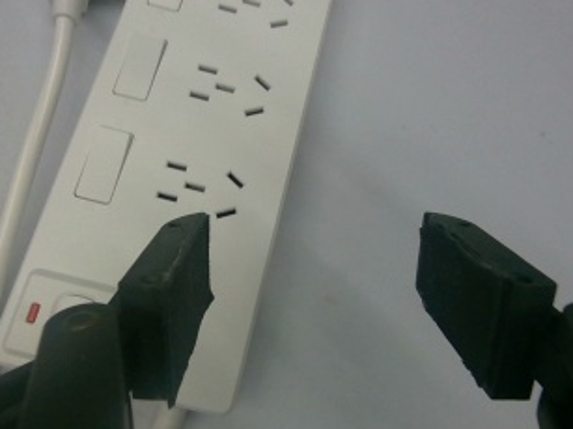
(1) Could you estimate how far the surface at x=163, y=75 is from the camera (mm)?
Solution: about 164mm
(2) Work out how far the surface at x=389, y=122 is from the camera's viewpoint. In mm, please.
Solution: about 199mm
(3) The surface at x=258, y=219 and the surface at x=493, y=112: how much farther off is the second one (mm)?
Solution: about 51mm
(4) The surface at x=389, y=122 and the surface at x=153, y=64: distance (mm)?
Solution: about 111mm
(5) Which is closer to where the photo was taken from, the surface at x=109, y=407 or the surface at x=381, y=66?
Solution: the surface at x=109, y=407
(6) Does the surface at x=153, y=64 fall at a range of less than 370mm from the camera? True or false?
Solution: true
